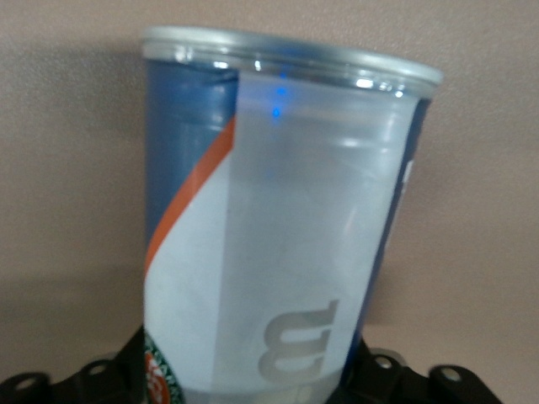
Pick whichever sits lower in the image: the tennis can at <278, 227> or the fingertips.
the fingertips
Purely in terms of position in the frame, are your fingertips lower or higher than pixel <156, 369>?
higher
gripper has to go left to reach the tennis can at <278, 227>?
no
